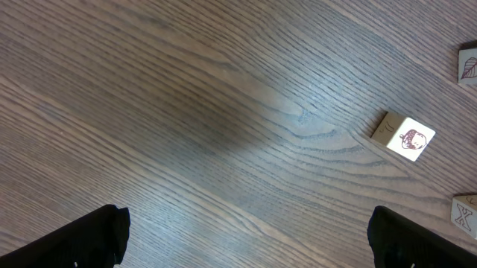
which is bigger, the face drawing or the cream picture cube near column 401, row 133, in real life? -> The cream picture cube
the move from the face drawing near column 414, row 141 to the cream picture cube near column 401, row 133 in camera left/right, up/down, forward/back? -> 12 mm to the left / 7 mm up / 1 mm back
